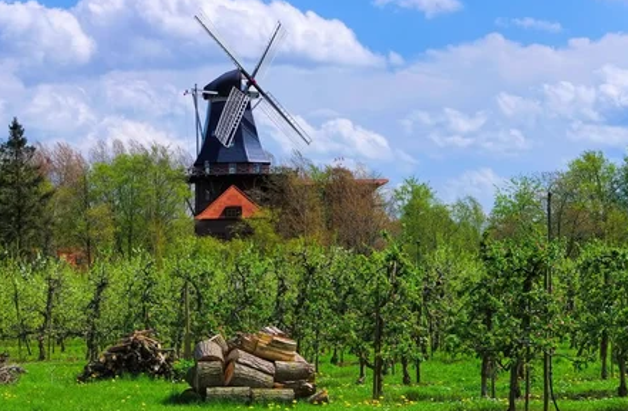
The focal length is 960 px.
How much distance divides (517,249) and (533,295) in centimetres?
106

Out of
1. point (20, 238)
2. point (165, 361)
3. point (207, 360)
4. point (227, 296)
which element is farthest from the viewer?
point (20, 238)

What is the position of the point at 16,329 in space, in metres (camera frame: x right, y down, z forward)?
(-13.27, 5.53, 43.69)

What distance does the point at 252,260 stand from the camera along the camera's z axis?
4193 centimetres

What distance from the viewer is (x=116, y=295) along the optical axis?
4145cm

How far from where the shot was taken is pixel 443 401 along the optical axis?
947 inches

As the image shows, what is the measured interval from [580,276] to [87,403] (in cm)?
1631

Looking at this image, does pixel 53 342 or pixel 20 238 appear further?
pixel 20 238

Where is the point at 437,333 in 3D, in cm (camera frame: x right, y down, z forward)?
(497, 515, 3854)

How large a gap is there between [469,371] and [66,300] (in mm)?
19911

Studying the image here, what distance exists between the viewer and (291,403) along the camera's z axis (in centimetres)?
2290

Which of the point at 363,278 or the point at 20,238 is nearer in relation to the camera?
the point at 363,278

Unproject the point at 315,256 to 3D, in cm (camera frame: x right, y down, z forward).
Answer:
(6, 191, 3584)

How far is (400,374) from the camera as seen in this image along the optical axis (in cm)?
3189

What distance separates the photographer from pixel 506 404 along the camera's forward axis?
22.0 metres

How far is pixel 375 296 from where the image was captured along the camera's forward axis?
24685 mm

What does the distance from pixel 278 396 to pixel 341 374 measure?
965 cm

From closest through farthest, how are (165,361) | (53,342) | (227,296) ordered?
(165,361) → (227,296) → (53,342)

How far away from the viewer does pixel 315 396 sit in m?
23.2

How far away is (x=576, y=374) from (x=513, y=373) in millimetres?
11518

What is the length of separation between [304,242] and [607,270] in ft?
132

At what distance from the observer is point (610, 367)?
1244 inches

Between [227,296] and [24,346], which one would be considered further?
[24,346]
